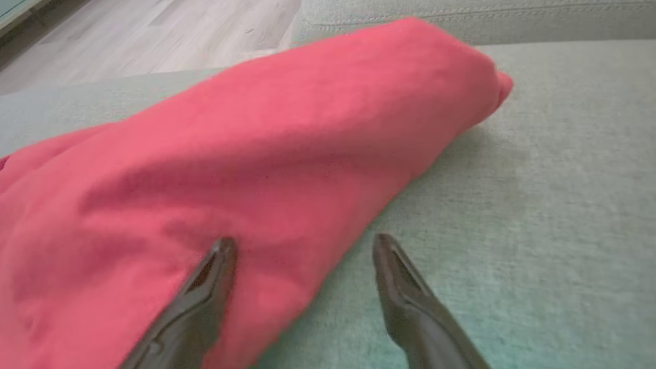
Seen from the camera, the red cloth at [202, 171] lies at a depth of 3.9 in.
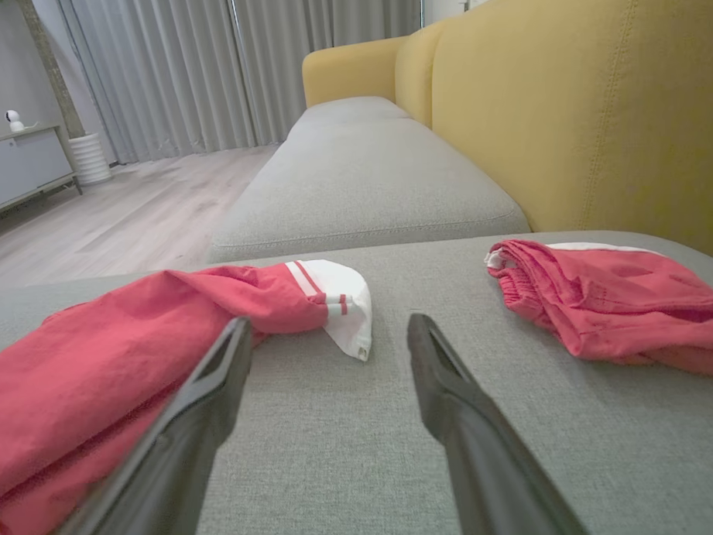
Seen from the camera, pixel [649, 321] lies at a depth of 9.0 in.
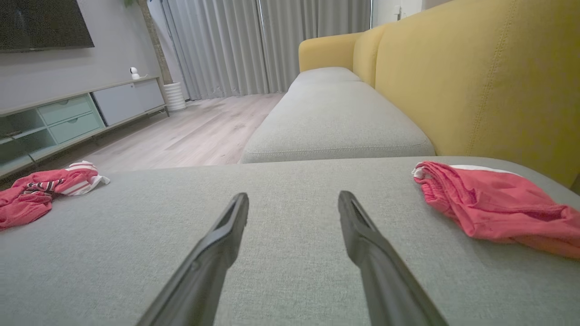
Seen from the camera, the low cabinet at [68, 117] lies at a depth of 66.7 in.
